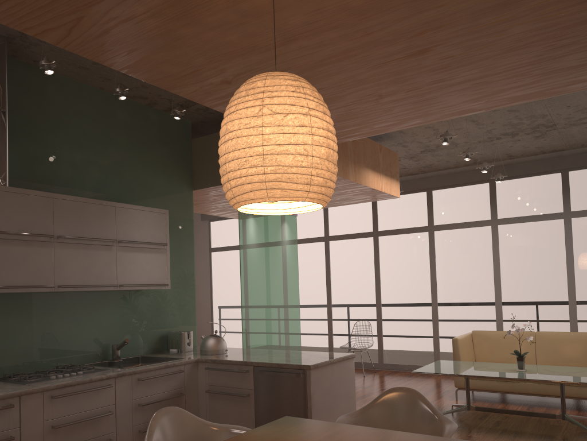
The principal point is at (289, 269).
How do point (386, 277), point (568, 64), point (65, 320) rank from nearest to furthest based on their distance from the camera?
1. point (568, 64)
2. point (65, 320)
3. point (386, 277)

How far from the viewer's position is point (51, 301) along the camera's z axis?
4.19 metres

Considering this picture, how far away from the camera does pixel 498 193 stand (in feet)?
26.2

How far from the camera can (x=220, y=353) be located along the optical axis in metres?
4.77

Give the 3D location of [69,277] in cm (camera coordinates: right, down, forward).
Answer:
(-170, 6, 392)

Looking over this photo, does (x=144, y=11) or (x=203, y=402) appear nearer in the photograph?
(x=144, y=11)

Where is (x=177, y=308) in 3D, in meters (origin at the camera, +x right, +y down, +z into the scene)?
(-1.19, 0.41, 5.33)

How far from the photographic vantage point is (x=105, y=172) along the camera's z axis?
4689 millimetres

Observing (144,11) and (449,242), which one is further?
(449,242)

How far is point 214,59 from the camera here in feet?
9.38

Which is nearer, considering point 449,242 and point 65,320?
point 65,320

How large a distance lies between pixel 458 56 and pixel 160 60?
1710mm

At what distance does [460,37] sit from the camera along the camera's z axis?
8.86 feet

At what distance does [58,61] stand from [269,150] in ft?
11.1

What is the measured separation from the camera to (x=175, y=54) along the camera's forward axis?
279cm

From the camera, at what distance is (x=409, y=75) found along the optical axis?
317 cm

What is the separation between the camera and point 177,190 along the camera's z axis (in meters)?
5.43

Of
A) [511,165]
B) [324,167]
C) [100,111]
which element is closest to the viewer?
[324,167]

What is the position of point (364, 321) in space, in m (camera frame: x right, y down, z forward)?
(1.37, 0.94, 9.26)

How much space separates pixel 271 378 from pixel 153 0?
2801 millimetres

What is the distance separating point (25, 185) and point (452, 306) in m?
6.59

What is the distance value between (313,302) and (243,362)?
5.69 m

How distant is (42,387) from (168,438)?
3.94ft
